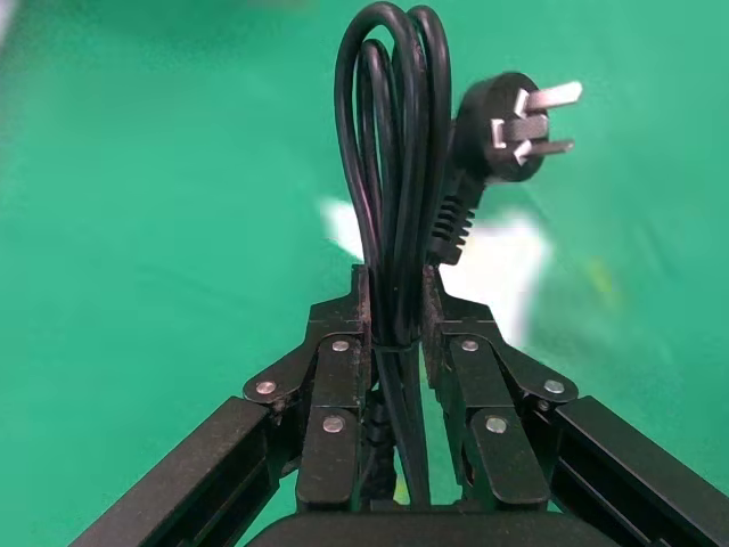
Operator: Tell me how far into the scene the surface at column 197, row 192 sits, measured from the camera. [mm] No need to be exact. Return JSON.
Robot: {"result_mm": 330}
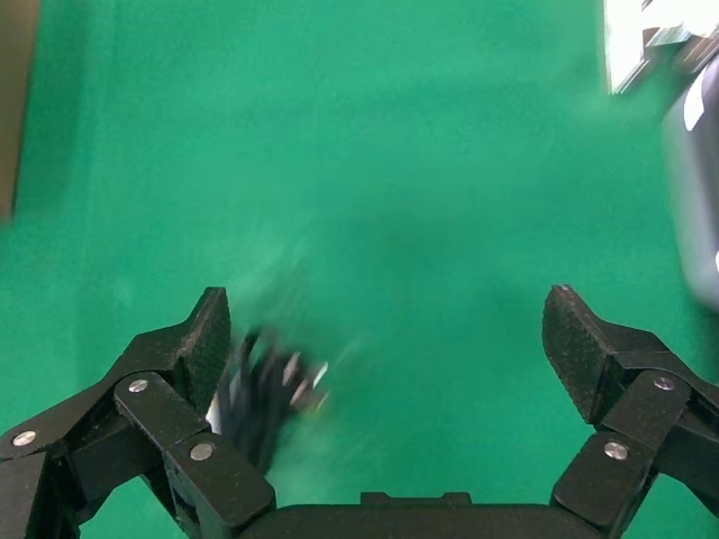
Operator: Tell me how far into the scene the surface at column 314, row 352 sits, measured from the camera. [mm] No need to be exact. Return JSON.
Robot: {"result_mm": 274}
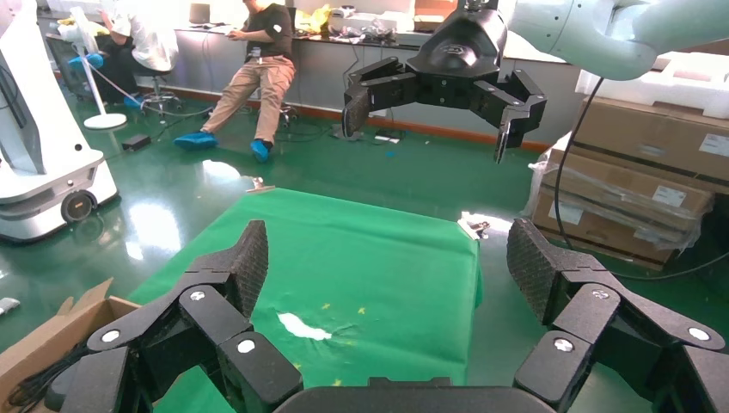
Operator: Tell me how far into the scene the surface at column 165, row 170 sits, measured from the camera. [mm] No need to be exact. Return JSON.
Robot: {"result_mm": 2588}
